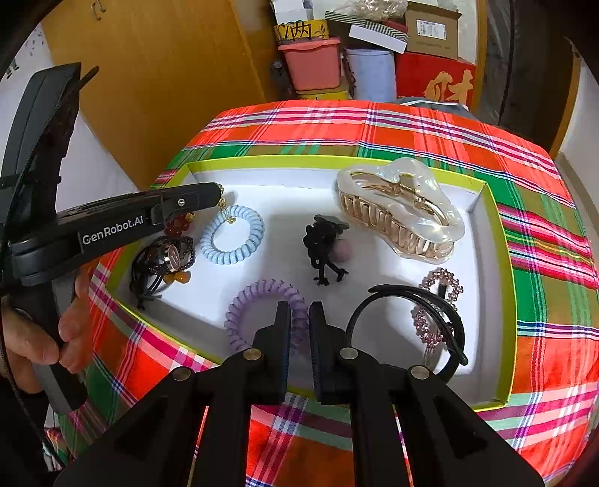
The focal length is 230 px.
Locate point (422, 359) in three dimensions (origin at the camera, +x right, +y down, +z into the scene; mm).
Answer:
(71, 61, 106)

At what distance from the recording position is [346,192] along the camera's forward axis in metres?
0.140

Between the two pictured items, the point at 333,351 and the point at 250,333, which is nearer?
the point at 333,351

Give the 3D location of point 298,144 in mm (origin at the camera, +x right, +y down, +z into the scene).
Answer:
(1, -118, 236)

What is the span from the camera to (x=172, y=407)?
5.0 centimetres

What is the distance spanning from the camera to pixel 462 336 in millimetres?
84

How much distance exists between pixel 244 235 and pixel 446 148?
0.743ft

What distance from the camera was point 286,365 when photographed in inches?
3.00

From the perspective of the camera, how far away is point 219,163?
198 millimetres

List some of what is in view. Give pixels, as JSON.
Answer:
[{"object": "blue coil hair tie", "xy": [233, 236]}, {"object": "purple coil hair tie", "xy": [258, 299]}]

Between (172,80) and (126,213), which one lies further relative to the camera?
(172,80)

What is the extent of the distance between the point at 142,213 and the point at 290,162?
0.124 metres

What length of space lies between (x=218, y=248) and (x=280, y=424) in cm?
13.4

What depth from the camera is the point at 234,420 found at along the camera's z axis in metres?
0.048

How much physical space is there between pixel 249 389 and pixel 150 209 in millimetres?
88

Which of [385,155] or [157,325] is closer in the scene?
[157,325]

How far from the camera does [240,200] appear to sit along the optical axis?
19.9 cm

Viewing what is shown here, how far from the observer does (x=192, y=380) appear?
6.3cm
